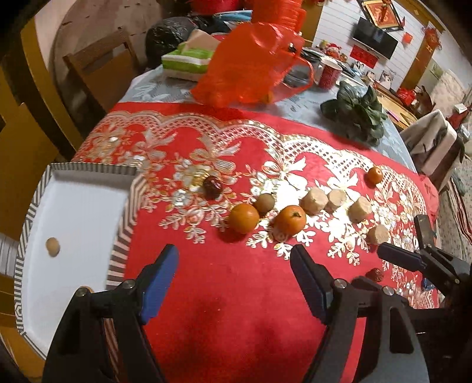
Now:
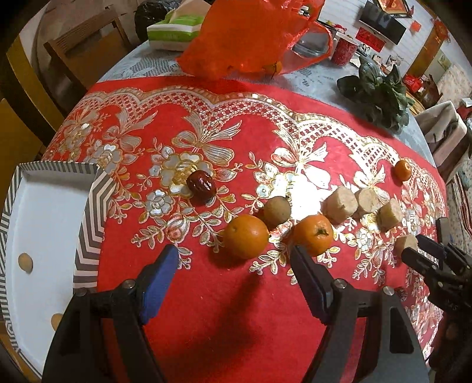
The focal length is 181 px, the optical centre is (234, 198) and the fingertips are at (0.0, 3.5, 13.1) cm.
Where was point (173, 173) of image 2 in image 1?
[192, 178]
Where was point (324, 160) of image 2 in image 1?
[302, 169]
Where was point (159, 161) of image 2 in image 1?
[181, 169]
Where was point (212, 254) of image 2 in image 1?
[220, 232]
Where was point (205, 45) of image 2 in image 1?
[212, 80]
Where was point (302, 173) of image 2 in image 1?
[285, 178]
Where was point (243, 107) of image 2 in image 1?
[241, 131]
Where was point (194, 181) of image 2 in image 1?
[208, 182]
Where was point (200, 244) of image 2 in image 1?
[211, 226]
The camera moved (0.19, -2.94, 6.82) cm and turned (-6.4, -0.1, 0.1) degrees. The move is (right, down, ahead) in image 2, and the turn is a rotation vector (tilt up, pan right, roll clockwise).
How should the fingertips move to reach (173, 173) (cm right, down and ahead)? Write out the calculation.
Match in image 1: (192, 178)
Lens distortion: too large to triangulate
Depth by eye: about 16.8 cm
Right of the camera: about -5.9 cm
Down from the camera: about -2.4 cm
From the fingertips = (right, down, depth) - fingertips = (-5.9, -2.4, 16.8) - (0.0, 3.5, 13.1) = (-5.9, -5.9, 3.7) cm
If I closed now, would that point be between the fingertips? no
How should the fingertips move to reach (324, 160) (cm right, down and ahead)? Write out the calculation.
Match in image 1: (302, 169)
Lens distortion: too large to triangulate
Depth by eye: about 18.9 cm
Right of the camera: about 10.4 cm
Down from the camera: about -4.4 cm
From the fingertips = (right, down, depth) - fingertips = (10.4, -4.4, 18.9) - (0.0, 3.5, 13.1) = (10.4, -7.9, 5.8) cm
If I closed now, would that point be between the fingertips? no
